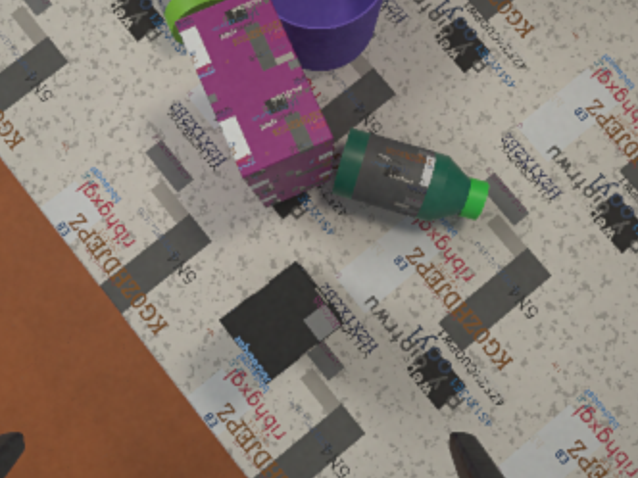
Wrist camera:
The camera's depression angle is 85°.
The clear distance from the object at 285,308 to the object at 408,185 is 58 millimetres.
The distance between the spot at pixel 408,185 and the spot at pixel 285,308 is 134 millimetres.
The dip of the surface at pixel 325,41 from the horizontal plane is 89°.
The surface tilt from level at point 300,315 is 0°.
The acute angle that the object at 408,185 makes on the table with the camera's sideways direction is 17°.
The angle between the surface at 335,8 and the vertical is 90°.
